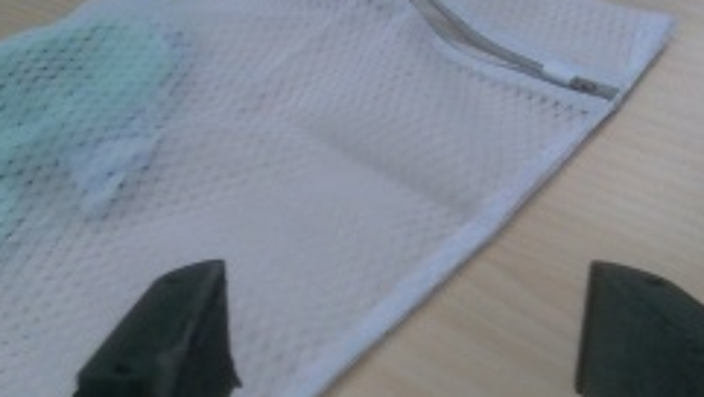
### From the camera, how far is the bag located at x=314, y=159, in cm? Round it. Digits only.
28

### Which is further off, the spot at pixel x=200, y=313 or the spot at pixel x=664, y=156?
spot at pixel x=664, y=156

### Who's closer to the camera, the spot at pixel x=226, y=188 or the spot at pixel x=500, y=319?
spot at pixel x=500, y=319

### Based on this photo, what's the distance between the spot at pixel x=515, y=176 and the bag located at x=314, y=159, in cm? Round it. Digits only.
9

